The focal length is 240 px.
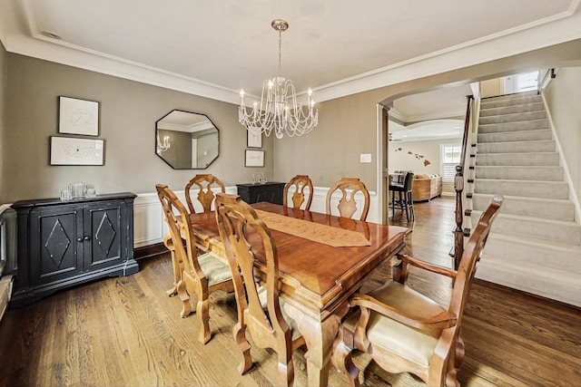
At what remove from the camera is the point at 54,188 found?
2643 millimetres

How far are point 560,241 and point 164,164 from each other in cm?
484

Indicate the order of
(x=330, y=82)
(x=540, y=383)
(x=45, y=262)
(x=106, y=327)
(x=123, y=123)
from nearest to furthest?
(x=540, y=383)
(x=106, y=327)
(x=45, y=262)
(x=123, y=123)
(x=330, y=82)

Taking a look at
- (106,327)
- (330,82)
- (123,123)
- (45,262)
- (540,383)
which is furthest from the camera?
(330,82)

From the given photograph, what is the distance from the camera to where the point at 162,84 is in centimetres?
336

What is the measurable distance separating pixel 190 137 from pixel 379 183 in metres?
2.93

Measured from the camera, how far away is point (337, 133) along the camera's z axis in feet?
13.0

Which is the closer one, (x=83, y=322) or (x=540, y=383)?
(x=540, y=383)

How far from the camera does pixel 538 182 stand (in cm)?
308

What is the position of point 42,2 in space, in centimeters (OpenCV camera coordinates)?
(-198, -153, 194)

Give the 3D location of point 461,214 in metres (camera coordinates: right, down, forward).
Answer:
(1.89, 0.23, 2.69)

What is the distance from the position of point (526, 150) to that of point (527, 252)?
2.00m

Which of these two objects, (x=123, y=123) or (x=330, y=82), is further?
(x=330, y=82)

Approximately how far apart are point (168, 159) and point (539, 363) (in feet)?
13.6

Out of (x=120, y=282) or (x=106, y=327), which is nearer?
(x=106, y=327)

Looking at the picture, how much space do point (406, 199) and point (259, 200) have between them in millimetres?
3303

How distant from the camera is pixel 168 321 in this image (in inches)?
75.0

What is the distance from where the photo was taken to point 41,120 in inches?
101

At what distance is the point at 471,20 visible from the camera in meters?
2.17

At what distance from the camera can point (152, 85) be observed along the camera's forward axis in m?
3.29

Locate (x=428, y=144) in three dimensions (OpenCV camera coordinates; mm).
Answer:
(5835, -2066, 10258)

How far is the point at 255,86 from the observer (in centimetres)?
386

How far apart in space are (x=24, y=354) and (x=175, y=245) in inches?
43.1
